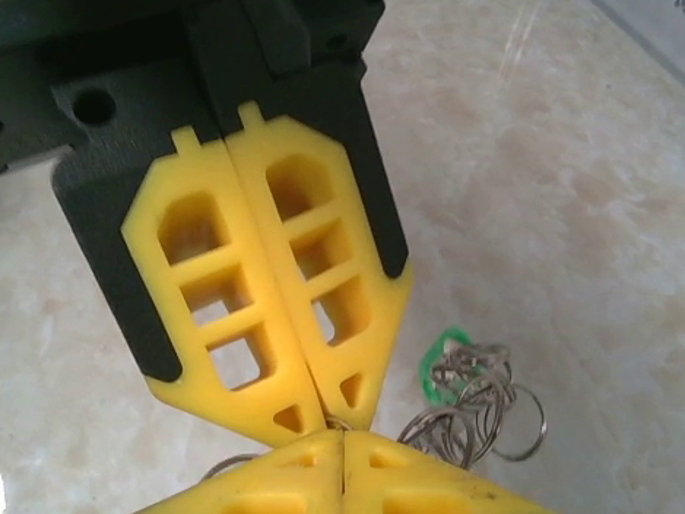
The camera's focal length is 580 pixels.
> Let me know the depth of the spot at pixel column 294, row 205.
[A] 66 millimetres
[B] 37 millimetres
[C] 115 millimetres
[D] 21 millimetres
[C]
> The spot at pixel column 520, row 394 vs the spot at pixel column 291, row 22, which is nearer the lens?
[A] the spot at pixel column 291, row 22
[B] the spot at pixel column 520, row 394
[A]
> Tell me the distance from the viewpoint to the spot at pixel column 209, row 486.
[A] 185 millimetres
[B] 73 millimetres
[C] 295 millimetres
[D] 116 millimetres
[B]
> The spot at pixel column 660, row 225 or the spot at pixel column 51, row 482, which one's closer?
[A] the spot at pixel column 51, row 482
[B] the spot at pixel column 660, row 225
[A]
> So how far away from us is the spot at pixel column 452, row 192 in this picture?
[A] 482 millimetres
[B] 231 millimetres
[A]
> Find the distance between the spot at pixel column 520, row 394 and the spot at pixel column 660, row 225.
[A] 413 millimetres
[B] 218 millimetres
[B]
